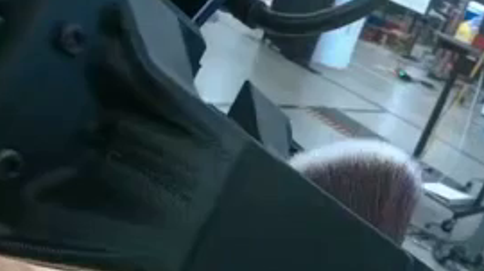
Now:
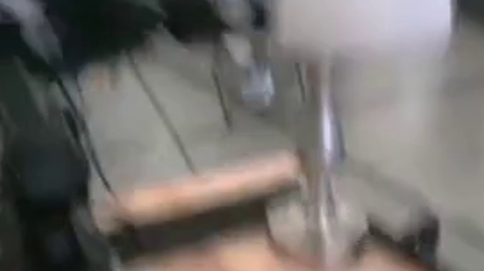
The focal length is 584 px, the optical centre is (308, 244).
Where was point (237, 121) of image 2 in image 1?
hidden
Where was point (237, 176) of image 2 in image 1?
hidden
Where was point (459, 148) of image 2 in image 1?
hidden
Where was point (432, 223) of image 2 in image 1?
hidden
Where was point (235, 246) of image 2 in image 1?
hidden
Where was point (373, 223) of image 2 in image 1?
hidden
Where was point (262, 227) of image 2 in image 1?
hidden
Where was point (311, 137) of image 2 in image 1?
hidden
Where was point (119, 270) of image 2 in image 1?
out of view
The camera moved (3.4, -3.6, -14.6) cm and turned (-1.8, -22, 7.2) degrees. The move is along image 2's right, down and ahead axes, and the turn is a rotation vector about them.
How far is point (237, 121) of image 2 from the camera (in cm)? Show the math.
Same point in image 1: hidden, so can't triangulate
Depth by eye ≈ 344.1 cm
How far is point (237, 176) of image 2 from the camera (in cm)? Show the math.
Same point in image 1: hidden, so can't triangulate
Depth by eye ≈ 86.7 cm
